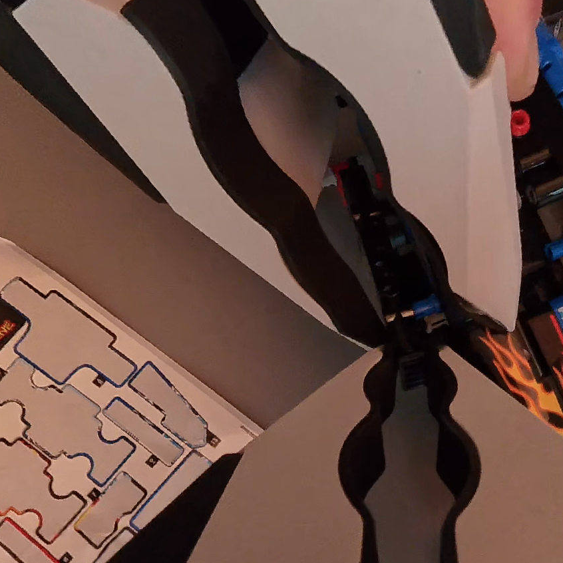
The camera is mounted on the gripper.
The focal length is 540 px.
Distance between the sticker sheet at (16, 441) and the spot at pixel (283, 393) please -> Best guess: 94 mm.
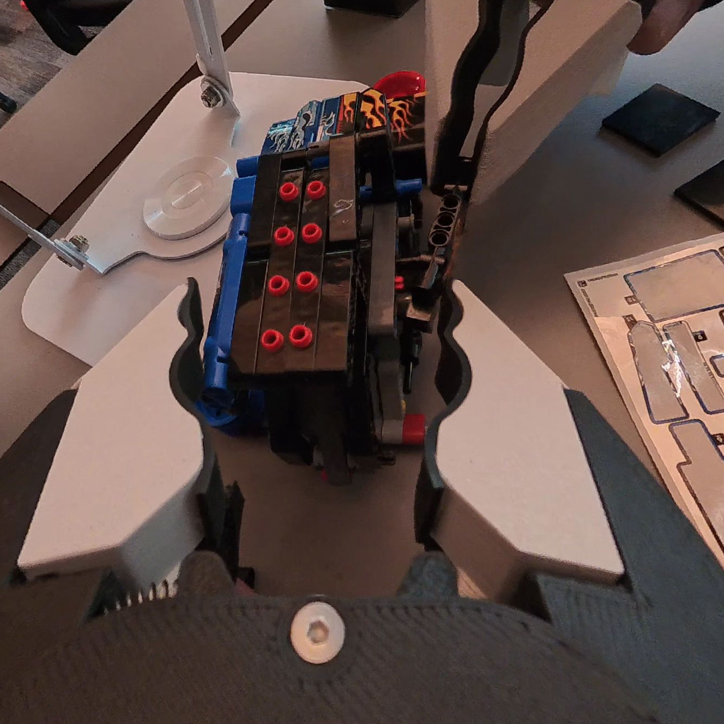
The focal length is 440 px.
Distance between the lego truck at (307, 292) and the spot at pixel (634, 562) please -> Best guess: 84 mm.
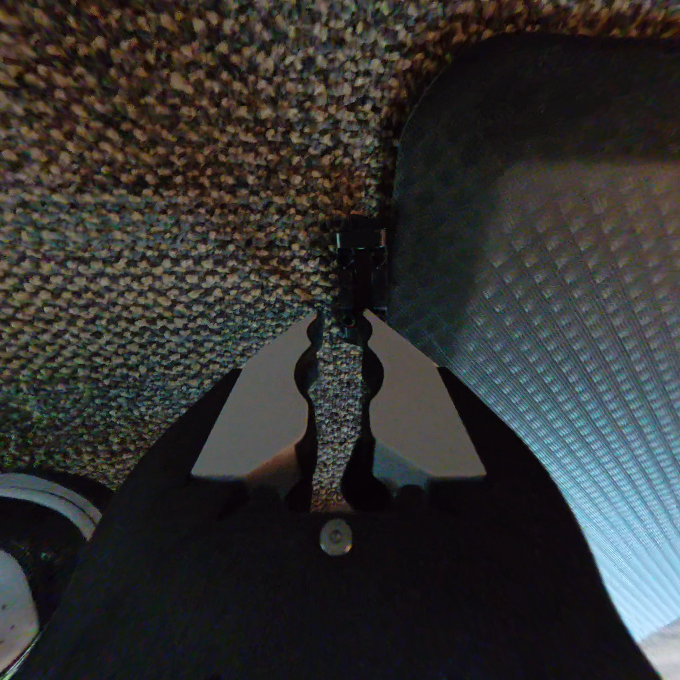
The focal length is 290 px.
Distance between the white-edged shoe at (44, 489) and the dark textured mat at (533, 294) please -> Best guess: 310 mm.
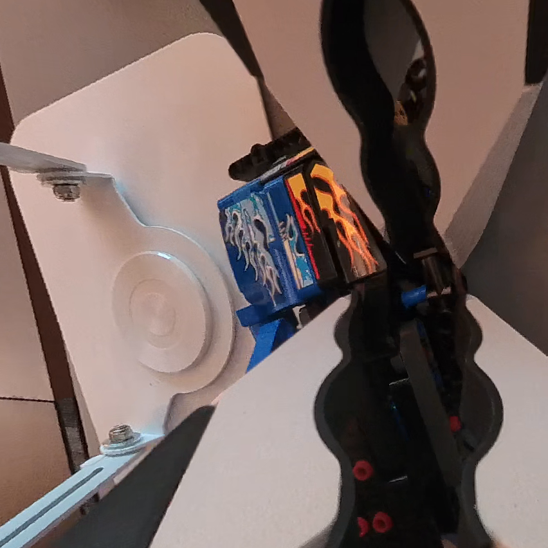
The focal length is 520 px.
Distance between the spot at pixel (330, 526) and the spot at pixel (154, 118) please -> Best guess: 244 mm.
